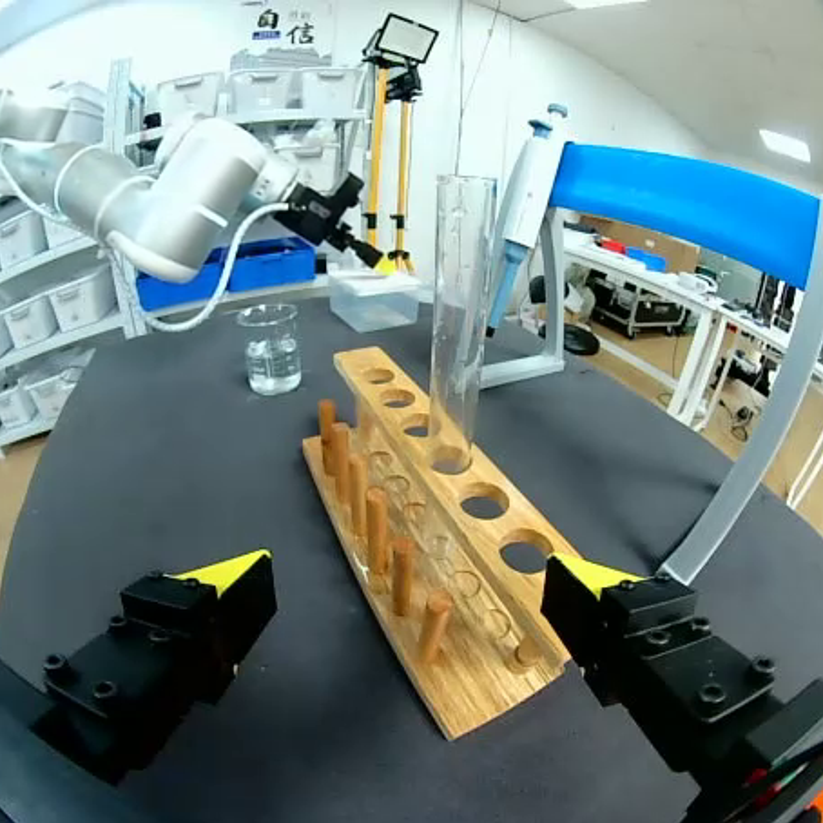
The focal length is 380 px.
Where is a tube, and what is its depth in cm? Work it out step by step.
Position in the image: (461, 300)
Opposite edges: (433, 322), (485, 324)
Apparent size = sqrt((485 - 433)^2 + (324 - 322)^2) = 52 px
Physical size ≈ 1.9 cm
Distance from the camera = focal length * physical size / apparent size = 380 * 1.9 / 52 = 13.9 cm
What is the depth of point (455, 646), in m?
0.167
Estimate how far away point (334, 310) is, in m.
0.583
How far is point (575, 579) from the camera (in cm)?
8.5
